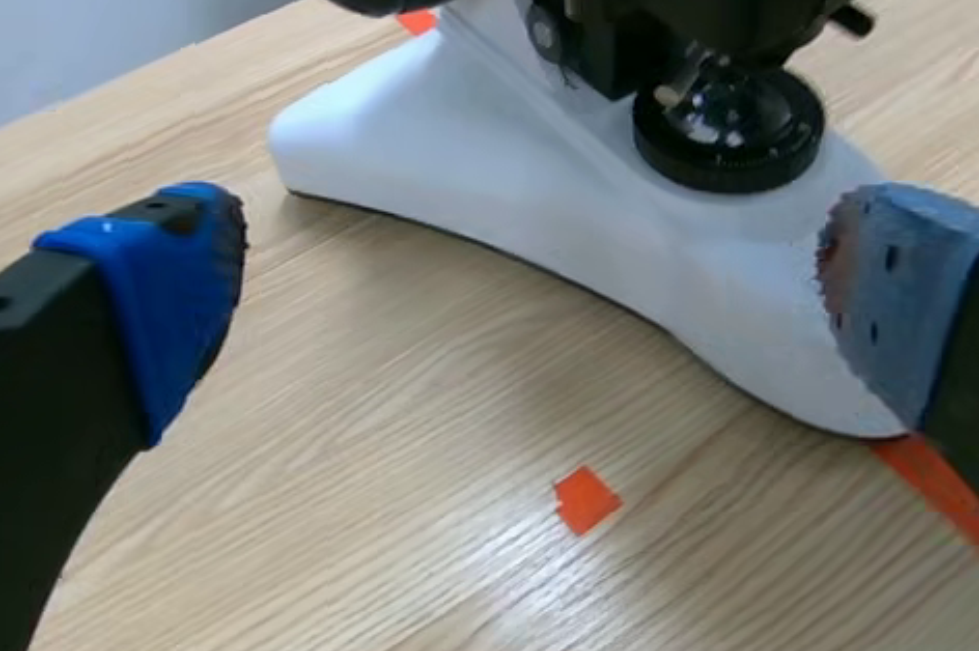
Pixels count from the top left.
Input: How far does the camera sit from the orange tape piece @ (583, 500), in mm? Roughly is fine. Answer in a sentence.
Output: Seen from the camera, the orange tape piece @ (583, 500) lies at a depth of 279 millimeters.
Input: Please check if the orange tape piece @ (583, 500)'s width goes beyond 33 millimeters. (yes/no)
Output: No.
